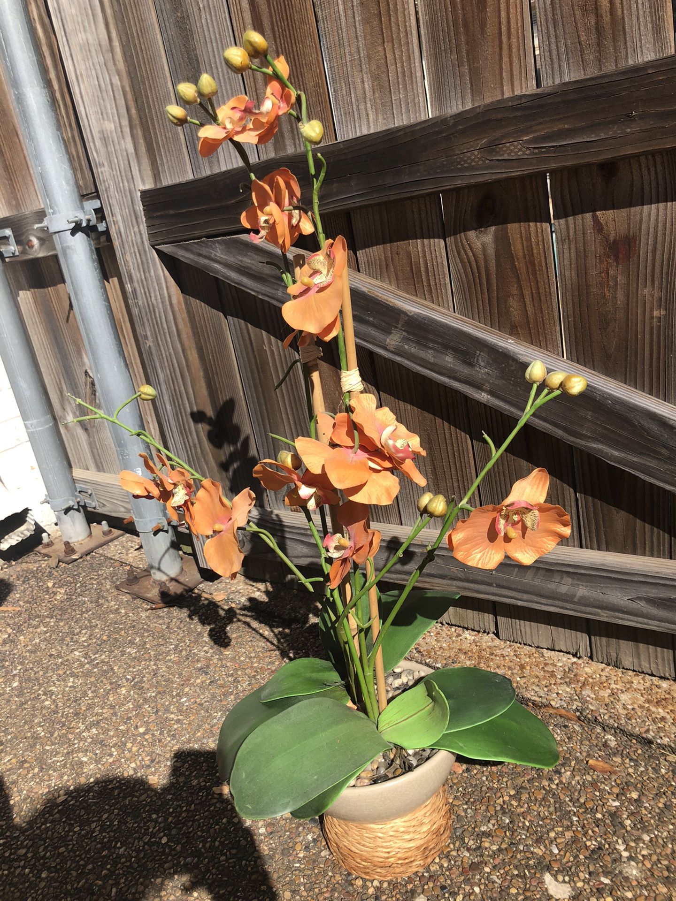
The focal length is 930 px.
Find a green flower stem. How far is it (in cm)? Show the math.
Pixel: (455, 510)
Edges: (369, 661), (544, 388)
Size in the image = sqrt((544 - 369)^2 + (661 - 388)^2) = 324 px
Physical size: about 27.0 cm
Depth = focal length * physical size / size in the image = 930 * 27.0 / 324 = 77.5 cm
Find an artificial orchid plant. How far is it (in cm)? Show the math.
Pixel: (341, 518)
Edges: (254, 32), (389, 745)
Size in the image = sqrt((389 - 254)^2 + (745 - 32)^2) = 726 px
Physical size: about 64.7 cm
Depth = focal length * physical size / size in the image = 930 * 64.7 / 726 = 82.9 cm
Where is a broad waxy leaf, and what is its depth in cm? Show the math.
Pixel: (300, 757)
Edges: (234, 795), (367, 719)
Size in the image = sqrt((367 - 234)^2 + (795 - 719)^2) = 153 px
Physical size: about 13.9 cm
Depth = focal length * physical size / size in the image = 930 * 13.9 / 153 = 84.5 cm
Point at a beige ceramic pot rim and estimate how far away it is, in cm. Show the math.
Pixel: (395, 788)
Edges: (359, 821), (433, 671)
Size in the image = sqrt((433 - 359)^2 + (821 - 671)^2) = 167 px
Physical size: about 15.9 cm
Depth = focal length * physical size / size in the image = 930 * 15.9 / 167 = 88.5 cm
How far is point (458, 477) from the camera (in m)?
1.201
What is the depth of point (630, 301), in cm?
98.8
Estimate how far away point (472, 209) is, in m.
1.032
